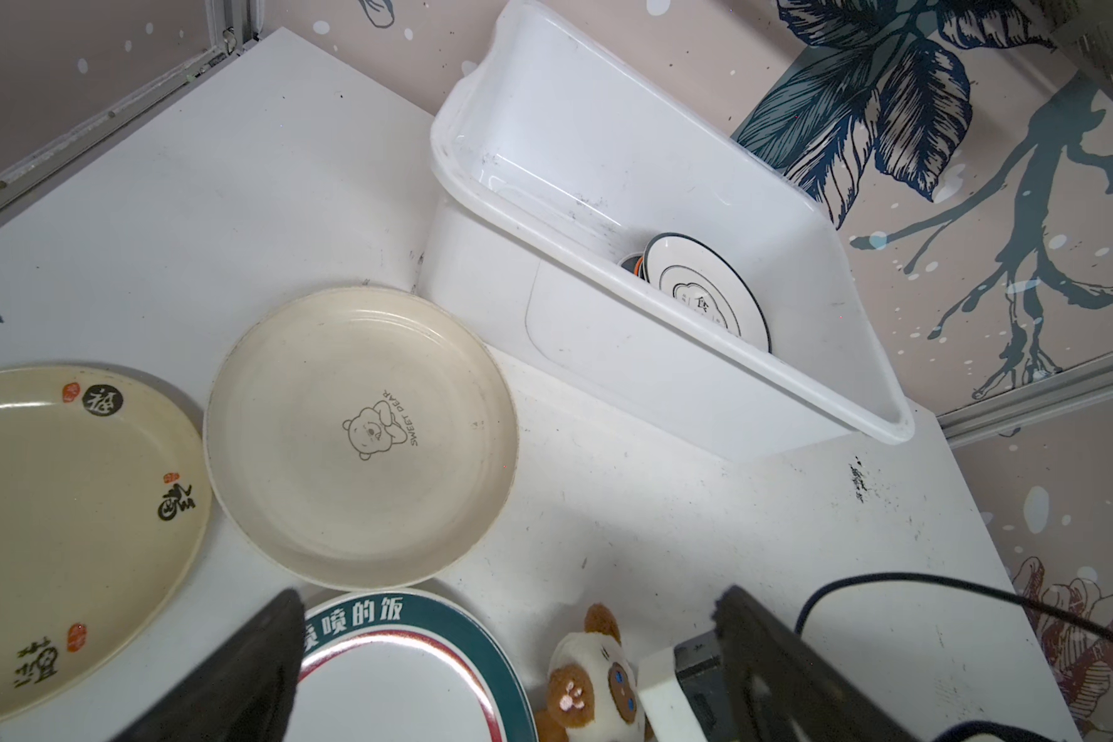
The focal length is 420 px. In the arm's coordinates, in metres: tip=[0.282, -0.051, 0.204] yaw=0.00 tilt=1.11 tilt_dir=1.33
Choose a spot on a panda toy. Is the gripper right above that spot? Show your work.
Panda toy: pixel (593, 677)
Spot straight below the gripper: (359, 648)
Offset right in the picture ≈ 0.129 m
Offset up in the picture ≈ -0.015 m
Picture right, in the arm's axes = (cos(yaw), sin(yaw)) = (cos(0.00), sin(0.00)) = (1.000, 0.000)
Picture up, in the arm's axes = (-sin(yaw), cos(yaw)) = (0.000, 1.000)
Move = offset right × picture right + offset up × picture up = 0.129 × (1.000, 0.000) + (-0.015) × (0.000, 1.000) = (0.129, -0.015) m
Target = tip + move = (0.282, -0.051) + (0.129, -0.015) = (0.411, -0.066) m
Distance to move = √(0.129² + (-0.015)²) = 0.130 m
Lined up (within 0.02 m)? 0.130 ≥ 0.02, so no
